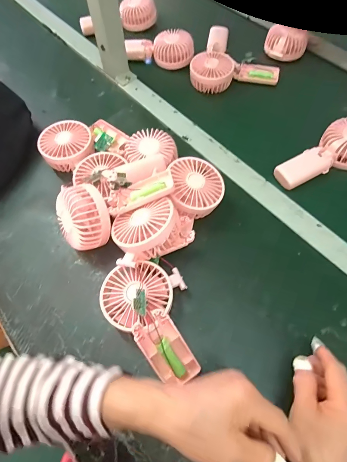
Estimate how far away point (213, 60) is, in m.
0.61
